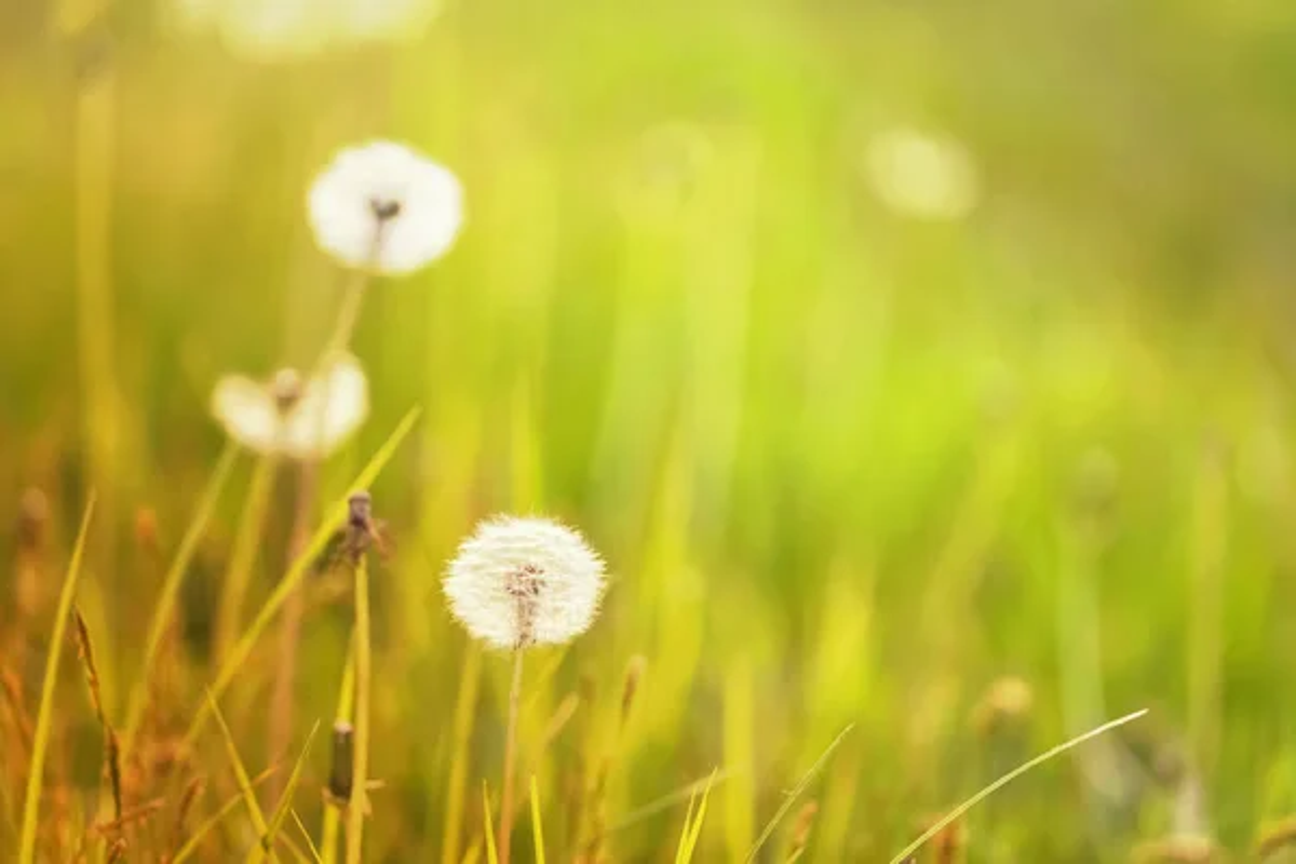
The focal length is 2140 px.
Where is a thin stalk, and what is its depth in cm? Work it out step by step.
Pixel: (305, 525)
Opposite edges: (271, 793), (379, 232)
Size in the image = sqrt((379 - 271)^2 + (793 - 232)^2) = 571 px
Actual size: about 18.0 cm
Depth = focal length * actual size / size in the image = 2140 * 18.0 / 571 = 67.5 cm
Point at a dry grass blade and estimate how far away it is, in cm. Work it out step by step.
Pixel: (297, 573)
Opposite edges: (184, 741), (413, 409)
Size in the image = sqrt((413 - 184)^2 + (741 - 409)^2) = 403 px
Actual size: about 11.6 cm
Depth = focal length * actual size / size in the image = 2140 * 11.6 / 403 = 61.6 cm
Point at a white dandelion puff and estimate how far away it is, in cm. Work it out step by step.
Pixel: (523, 584)
Opposite edges: (443, 582), (603, 584)
Size in the image = sqrt((603 - 443)^2 + (584 - 582)^2) = 160 px
Actual size: about 4.2 cm
Depth = focal length * actual size / size in the image = 2140 * 4.2 / 160 = 56.2 cm
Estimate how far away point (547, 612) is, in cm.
55.4
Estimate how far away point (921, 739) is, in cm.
82.9
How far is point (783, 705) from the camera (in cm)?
87.9
